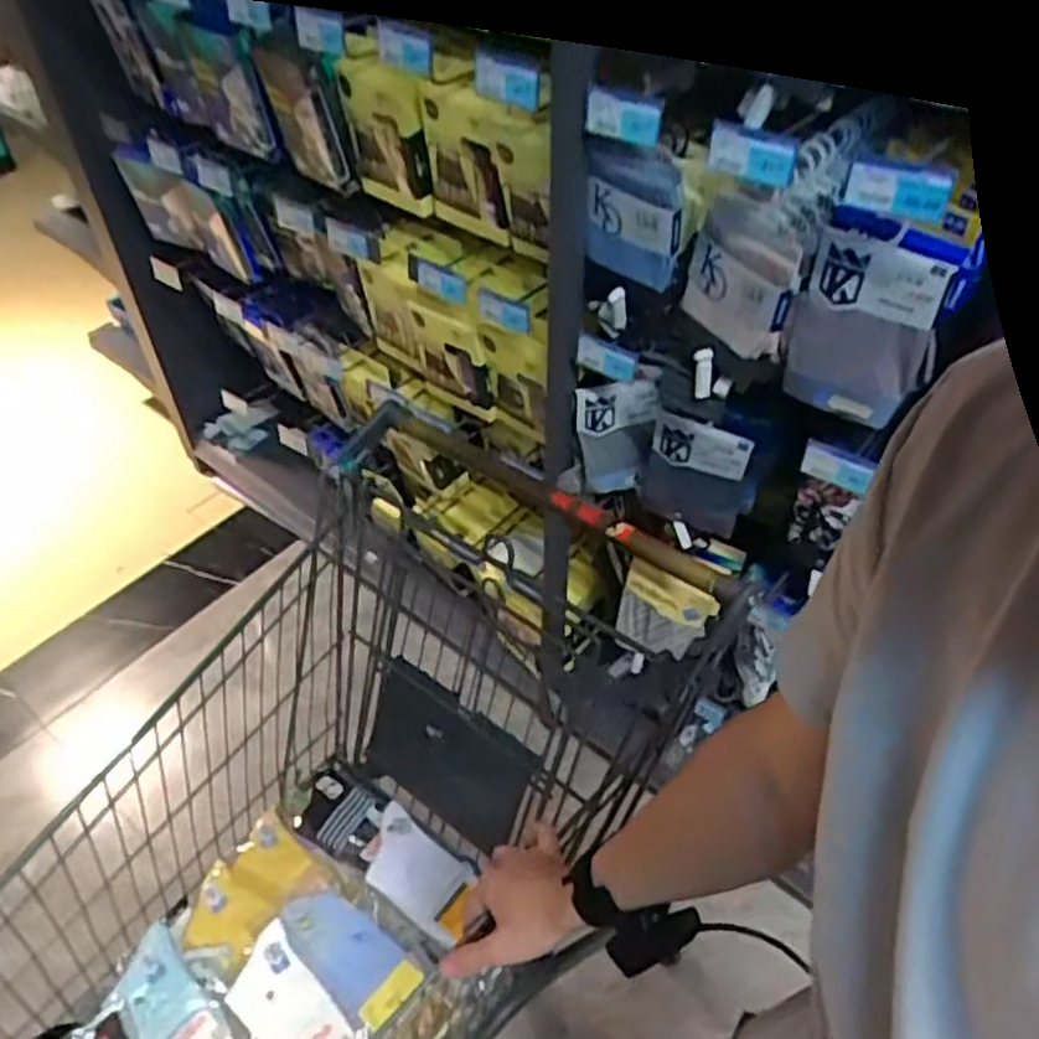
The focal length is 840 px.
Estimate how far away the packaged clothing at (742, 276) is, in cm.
85.1
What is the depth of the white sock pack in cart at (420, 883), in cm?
102.5
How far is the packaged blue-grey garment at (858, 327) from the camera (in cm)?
78.8
